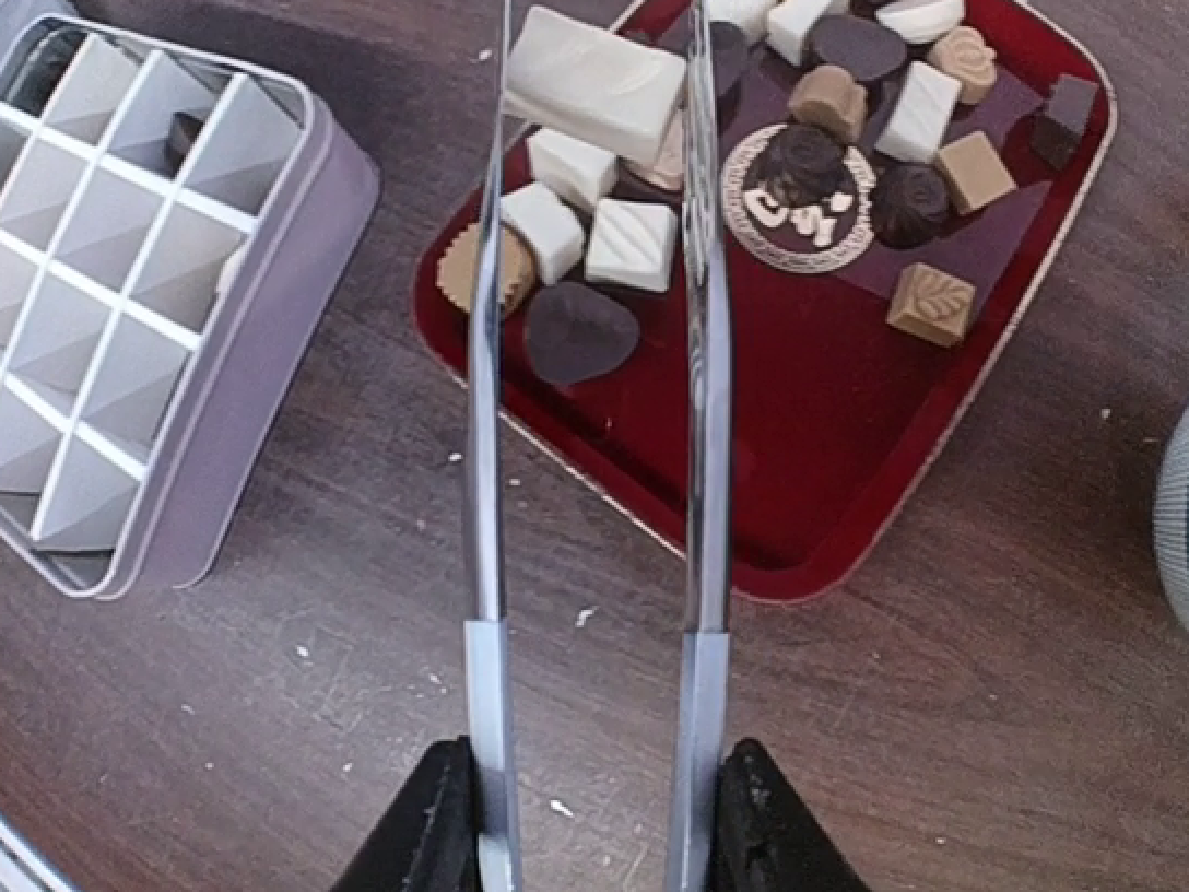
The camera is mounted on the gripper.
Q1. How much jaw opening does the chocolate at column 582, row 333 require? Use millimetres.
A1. 34 millimetres

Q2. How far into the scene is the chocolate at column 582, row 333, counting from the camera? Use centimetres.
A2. 22.2 centimetres

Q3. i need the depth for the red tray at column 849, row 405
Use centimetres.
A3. 23.0 centimetres

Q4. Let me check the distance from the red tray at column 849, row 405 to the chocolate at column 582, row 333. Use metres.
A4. 0.090 metres

